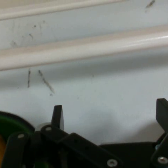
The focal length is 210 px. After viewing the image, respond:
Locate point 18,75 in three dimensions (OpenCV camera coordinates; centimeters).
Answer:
(-8.5, -1.1, 27.2)

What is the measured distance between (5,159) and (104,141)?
0.530 feet

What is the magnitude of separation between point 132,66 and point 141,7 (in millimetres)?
94

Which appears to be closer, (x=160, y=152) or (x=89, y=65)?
(x=160, y=152)

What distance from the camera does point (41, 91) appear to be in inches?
10.47

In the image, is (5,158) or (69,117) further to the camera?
(69,117)

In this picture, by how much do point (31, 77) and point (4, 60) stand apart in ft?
0.322

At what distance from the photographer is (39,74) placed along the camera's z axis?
272 mm

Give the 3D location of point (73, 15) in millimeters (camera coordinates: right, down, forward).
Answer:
(-15, -97, 302)

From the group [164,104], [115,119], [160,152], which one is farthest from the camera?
[115,119]

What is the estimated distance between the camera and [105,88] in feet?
0.868

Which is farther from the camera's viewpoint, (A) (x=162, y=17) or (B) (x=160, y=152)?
(A) (x=162, y=17)

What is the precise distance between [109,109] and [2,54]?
0.460 feet

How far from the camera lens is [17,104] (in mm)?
262

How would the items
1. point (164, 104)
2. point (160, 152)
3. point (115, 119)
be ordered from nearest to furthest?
point (160, 152)
point (164, 104)
point (115, 119)

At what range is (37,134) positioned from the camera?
0.443 feet

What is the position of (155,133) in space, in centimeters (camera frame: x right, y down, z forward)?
(8.2, 5.8, 25.0)

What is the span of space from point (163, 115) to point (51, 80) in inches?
5.78

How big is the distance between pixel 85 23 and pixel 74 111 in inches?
4.93

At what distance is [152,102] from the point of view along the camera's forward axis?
0.258 metres

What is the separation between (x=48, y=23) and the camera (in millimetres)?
300

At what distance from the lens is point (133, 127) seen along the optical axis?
25.2cm

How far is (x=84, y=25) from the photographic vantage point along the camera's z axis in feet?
0.974
